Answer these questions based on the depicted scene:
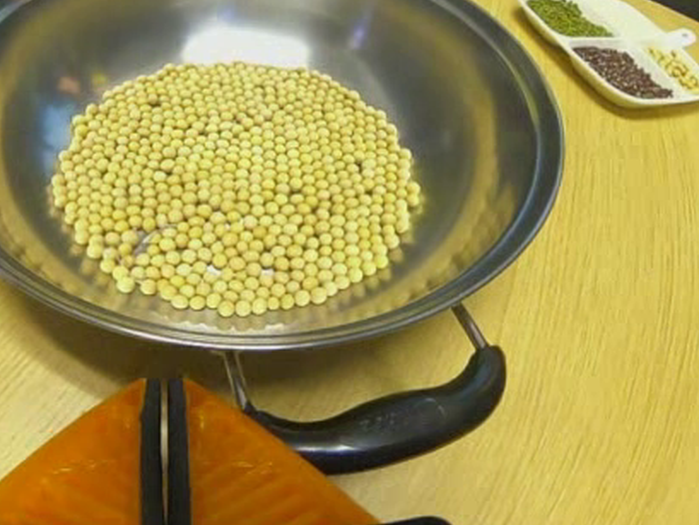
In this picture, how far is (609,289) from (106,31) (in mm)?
308

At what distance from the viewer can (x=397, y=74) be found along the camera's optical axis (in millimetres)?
280

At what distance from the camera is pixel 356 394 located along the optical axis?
0.698 feet

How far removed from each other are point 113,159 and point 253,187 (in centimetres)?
6.7

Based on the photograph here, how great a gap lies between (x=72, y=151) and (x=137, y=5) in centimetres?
10.4

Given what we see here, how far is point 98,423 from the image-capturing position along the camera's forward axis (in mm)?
119

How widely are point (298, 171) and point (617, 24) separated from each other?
14.53 inches

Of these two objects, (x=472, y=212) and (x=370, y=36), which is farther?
(x=370, y=36)

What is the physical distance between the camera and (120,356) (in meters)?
0.198

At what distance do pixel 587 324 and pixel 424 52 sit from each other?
0.580 feet

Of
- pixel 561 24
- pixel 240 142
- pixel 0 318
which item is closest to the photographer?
pixel 0 318

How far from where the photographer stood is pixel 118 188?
0.224 m

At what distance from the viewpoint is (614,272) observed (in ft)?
0.904

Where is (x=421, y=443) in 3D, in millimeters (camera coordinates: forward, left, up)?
(154, -24, -60)

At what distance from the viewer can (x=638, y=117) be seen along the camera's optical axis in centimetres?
36.3

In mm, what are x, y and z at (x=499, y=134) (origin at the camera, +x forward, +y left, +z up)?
(239, -71, 61)

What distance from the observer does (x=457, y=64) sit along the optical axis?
10.33 inches

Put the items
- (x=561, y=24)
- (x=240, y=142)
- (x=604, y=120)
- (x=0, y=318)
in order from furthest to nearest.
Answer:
(x=561, y=24)
(x=604, y=120)
(x=240, y=142)
(x=0, y=318)

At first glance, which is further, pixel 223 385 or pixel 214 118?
pixel 214 118

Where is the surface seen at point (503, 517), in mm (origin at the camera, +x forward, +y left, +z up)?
(195, -71, -116)

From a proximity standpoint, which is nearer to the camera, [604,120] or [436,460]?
[436,460]

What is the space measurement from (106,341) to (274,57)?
0.196 metres

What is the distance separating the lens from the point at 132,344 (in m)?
0.202
